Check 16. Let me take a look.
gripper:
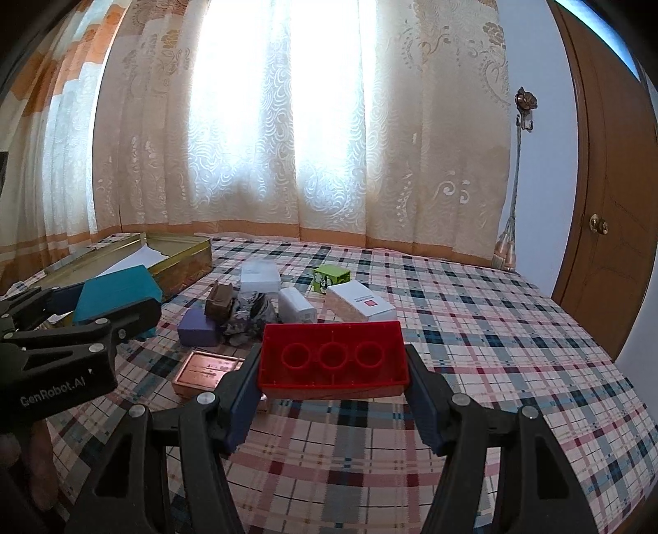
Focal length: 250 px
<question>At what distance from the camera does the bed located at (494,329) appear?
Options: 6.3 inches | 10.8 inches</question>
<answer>10.8 inches</answer>
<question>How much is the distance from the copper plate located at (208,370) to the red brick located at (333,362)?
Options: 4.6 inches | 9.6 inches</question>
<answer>4.6 inches</answer>
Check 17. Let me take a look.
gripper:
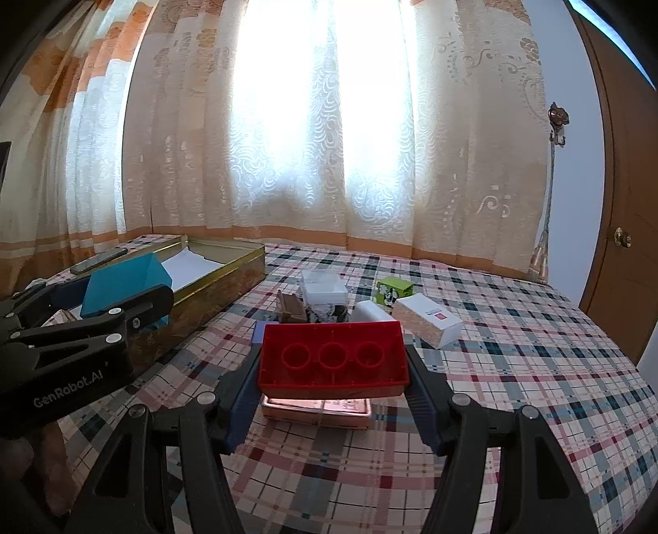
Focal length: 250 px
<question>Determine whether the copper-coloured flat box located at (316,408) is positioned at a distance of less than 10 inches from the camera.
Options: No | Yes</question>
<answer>Yes</answer>
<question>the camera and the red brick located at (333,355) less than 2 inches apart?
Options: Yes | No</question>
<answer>No</answer>
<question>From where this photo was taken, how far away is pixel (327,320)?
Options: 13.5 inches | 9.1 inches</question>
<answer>9.1 inches</answer>
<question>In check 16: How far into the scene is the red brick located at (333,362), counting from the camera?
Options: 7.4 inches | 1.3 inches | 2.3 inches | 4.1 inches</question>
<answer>4.1 inches</answer>
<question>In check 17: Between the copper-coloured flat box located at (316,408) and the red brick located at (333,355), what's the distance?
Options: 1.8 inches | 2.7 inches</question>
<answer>2.7 inches</answer>
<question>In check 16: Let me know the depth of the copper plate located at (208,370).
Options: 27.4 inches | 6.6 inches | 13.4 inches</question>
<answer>6.6 inches</answer>
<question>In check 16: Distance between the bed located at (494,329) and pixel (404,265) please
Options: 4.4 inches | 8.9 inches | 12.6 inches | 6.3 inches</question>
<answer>8.9 inches</answer>
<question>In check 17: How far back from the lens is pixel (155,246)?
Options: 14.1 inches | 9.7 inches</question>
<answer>14.1 inches</answer>
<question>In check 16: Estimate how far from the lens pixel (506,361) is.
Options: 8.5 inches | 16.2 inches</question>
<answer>8.5 inches</answer>
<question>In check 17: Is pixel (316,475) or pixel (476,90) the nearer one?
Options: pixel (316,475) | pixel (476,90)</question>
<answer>pixel (316,475)</answer>
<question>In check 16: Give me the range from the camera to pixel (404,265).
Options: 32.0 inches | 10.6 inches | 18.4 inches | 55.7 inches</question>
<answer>18.4 inches</answer>
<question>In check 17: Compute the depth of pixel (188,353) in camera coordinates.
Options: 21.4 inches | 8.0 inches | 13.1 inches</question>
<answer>8.0 inches</answer>
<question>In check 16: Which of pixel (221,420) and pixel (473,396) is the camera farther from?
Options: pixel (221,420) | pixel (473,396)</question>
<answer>pixel (473,396)</answer>
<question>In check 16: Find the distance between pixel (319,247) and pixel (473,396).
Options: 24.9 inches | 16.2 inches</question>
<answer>16.2 inches</answer>
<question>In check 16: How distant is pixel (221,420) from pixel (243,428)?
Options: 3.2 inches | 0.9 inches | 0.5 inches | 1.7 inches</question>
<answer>0.5 inches</answer>
